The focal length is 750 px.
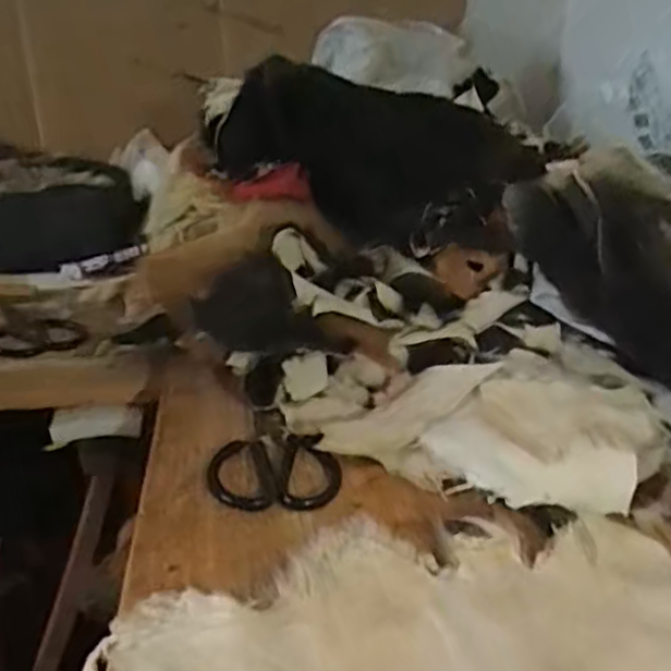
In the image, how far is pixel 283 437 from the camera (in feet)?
2.265

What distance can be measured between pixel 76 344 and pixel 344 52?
2.256ft

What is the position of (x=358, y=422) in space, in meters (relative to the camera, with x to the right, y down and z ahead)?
(0.022, 0.081, 0.691)

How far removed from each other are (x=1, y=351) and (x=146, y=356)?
0.178m

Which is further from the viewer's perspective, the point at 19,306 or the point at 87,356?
the point at 19,306

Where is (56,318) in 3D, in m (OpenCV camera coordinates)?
(-0.366, -0.021, 1.020)

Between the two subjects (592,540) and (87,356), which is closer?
(592,540)

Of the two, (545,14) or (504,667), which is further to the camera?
(545,14)

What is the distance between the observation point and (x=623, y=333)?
0.721m

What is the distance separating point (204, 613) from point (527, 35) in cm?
134.9

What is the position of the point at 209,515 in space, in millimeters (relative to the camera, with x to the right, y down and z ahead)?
(-99, 143, 596)

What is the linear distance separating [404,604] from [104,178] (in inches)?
41.58

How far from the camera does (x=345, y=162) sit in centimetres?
109.9

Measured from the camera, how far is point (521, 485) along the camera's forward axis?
0.603 metres

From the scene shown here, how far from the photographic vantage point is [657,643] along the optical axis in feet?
1.539

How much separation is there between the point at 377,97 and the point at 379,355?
44.4 centimetres

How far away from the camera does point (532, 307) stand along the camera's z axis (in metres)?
0.750

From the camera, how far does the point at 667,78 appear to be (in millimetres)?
947

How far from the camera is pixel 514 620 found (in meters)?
0.472

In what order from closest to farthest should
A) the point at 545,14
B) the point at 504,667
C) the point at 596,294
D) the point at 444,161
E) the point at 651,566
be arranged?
the point at 504,667
the point at 651,566
the point at 596,294
the point at 444,161
the point at 545,14

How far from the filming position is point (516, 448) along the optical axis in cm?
61.9

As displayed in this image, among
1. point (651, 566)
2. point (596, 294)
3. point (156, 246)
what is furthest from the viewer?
point (156, 246)

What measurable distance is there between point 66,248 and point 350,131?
509 millimetres
